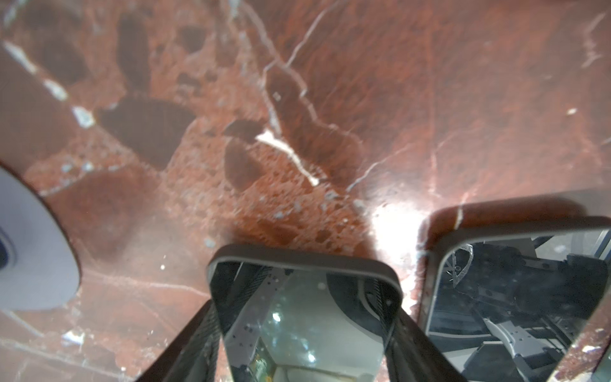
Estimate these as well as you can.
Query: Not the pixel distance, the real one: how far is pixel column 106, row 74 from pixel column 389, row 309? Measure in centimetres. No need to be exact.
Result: Roughly 13 centimetres in a straight line.
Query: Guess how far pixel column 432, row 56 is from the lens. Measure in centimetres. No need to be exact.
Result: It's 6 centimetres away.
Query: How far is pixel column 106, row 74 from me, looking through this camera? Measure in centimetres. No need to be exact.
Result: Depth: 7 centimetres.
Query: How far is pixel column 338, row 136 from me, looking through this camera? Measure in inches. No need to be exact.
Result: I'd say 3 inches.
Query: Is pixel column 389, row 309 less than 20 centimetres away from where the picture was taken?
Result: Yes.
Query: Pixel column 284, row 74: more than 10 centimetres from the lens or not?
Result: No.
